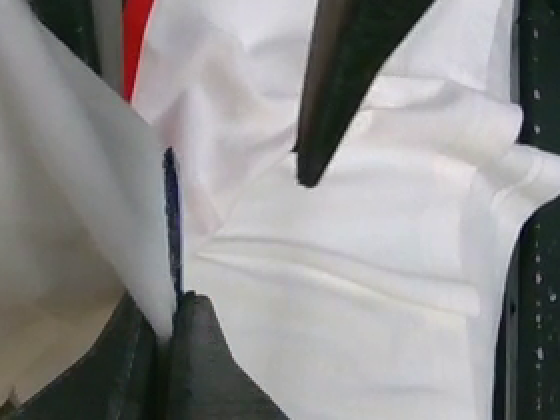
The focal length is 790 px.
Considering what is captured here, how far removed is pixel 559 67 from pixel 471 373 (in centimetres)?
18.9

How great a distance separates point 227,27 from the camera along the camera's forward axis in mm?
336

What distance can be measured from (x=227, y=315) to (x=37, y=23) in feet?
0.686

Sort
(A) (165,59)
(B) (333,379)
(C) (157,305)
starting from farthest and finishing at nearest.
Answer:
(B) (333,379)
(A) (165,59)
(C) (157,305)

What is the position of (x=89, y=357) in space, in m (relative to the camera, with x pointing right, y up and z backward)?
(-0.027, -0.020, -0.106)

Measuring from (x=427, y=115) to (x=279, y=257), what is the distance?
0.101 meters

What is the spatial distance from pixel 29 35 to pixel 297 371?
9.27 inches

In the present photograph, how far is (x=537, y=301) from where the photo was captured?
1.360ft

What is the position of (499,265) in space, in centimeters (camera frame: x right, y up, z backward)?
(11.0, -2.8, -40.8)

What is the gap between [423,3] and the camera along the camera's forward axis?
0.127 m

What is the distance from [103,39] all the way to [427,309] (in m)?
0.265

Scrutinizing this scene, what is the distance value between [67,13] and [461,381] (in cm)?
30.0

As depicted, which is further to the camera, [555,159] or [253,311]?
[555,159]

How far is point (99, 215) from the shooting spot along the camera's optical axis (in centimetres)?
12.0

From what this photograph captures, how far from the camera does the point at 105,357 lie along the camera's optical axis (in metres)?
0.106

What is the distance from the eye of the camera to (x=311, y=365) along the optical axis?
0.329 m

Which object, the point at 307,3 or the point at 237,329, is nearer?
the point at 237,329

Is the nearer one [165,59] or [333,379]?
[165,59]

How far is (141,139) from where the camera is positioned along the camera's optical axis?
12.7 centimetres

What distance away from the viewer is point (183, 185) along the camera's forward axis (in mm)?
293

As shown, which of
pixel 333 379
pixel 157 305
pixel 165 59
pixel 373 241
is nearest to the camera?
pixel 157 305

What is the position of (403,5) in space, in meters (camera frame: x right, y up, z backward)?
(0.019, 0.033, -0.128)

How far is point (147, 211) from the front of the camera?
0.125m
